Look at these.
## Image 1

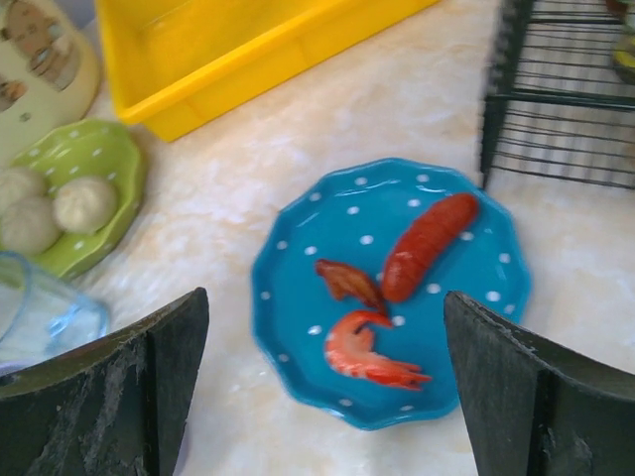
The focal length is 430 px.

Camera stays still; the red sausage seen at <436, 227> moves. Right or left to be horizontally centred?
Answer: Left
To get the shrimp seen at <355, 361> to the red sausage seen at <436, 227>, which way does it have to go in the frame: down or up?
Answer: Up
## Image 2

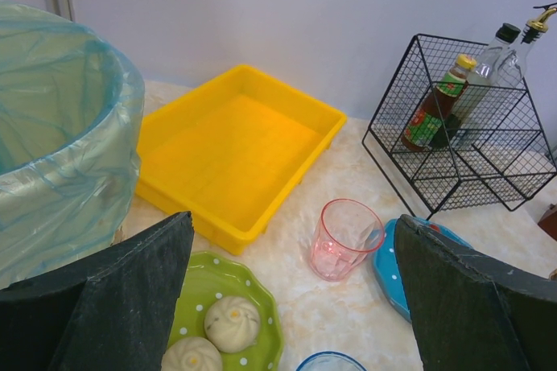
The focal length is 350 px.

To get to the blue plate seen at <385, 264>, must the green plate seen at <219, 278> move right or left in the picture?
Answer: Right
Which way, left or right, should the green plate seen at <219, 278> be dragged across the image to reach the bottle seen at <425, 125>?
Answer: Right
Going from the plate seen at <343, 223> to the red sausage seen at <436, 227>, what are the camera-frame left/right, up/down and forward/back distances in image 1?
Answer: Right 6.3 cm, down 0.5 cm, back 4.9 cm
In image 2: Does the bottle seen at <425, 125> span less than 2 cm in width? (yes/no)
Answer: No
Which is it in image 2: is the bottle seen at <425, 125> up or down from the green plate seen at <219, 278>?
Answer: Up
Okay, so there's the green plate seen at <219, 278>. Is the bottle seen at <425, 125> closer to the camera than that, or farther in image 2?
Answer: Farther
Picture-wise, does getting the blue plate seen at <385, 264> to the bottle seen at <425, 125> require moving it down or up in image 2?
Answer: Up
